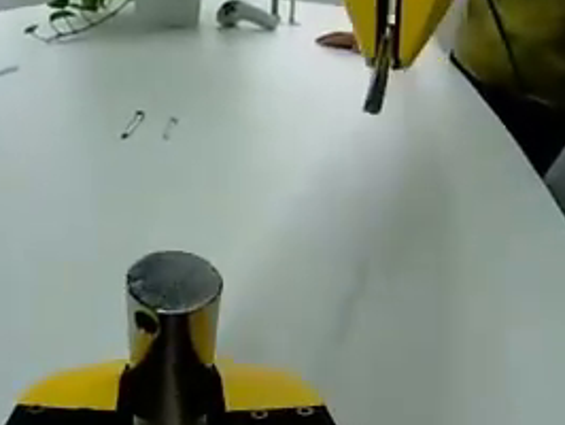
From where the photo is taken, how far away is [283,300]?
18.3cm

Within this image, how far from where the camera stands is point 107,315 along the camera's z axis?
15.7 centimetres

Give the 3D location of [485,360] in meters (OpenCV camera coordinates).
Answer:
(0.086, 0.060, 0.165)

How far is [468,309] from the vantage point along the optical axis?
192mm

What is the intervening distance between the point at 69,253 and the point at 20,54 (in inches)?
19.32

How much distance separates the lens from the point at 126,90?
403 mm

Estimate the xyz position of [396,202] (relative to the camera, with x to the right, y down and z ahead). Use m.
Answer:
(0.070, -0.005, 0.271)

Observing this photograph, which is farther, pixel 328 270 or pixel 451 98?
pixel 451 98

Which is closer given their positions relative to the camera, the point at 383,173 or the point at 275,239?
the point at 275,239

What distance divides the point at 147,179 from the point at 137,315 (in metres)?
0.178

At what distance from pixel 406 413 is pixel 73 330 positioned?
12.2 cm

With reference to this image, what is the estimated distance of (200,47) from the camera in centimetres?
63.6

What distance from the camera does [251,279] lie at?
19.1cm

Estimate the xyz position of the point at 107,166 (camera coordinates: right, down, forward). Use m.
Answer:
(-0.108, -0.028, 0.261)

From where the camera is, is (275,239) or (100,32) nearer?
(275,239)

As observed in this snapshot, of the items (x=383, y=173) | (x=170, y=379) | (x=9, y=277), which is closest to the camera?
(x=170, y=379)

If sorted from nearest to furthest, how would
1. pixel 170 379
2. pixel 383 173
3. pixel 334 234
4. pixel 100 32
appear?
pixel 170 379 < pixel 334 234 < pixel 383 173 < pixel 100 32

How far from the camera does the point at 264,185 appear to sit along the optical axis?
26.8 centimetres

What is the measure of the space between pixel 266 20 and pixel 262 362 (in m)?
0.841

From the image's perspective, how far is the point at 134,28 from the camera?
2.459 feet

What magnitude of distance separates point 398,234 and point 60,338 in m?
0.174

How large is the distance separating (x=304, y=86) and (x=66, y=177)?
1.033 feet

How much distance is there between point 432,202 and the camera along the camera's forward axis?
0.910 ft
